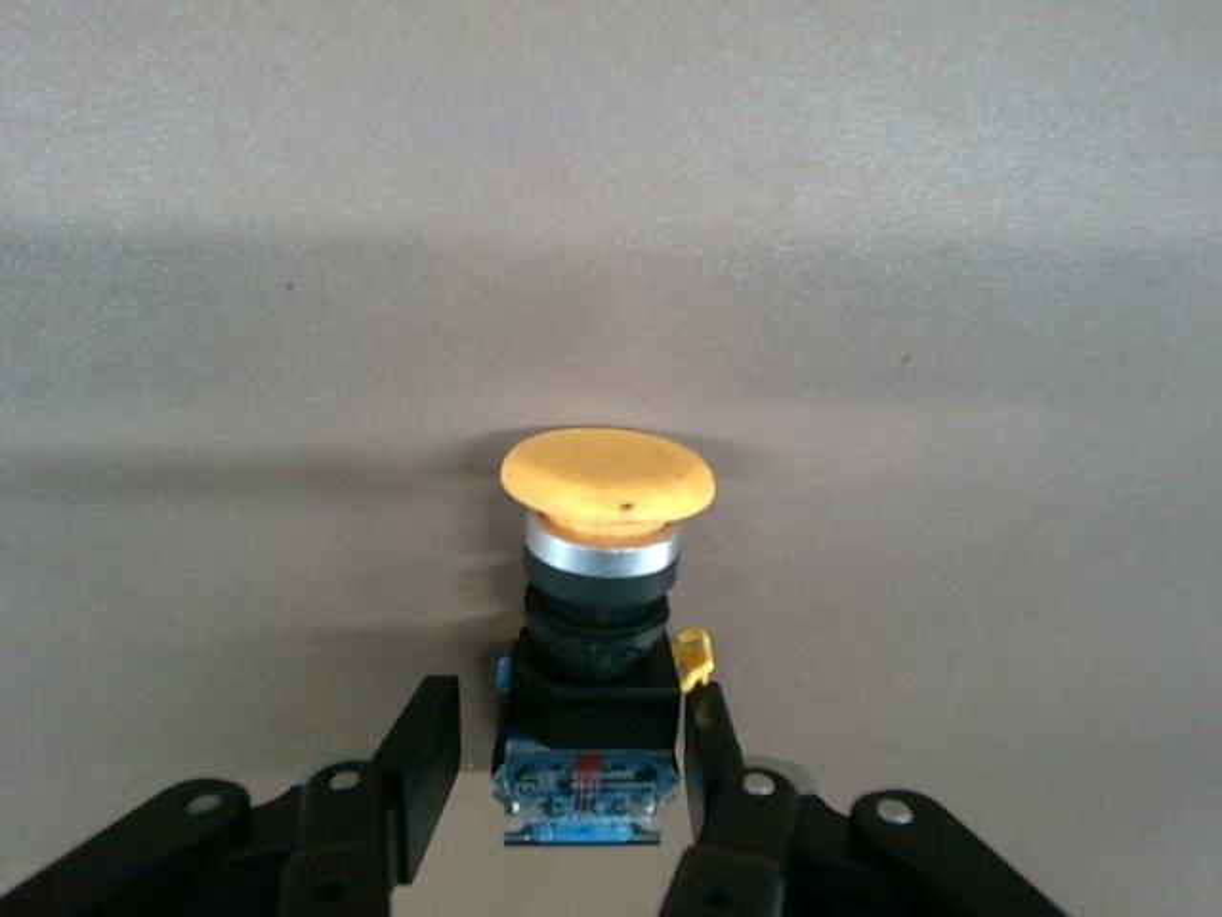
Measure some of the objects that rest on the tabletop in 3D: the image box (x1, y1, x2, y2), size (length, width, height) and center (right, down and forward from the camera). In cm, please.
- yellow push button switch: [500, 426, 716, 546]; [3.5, 1.5, 3.6]; [-0.1, 0.4, 13.5] cm

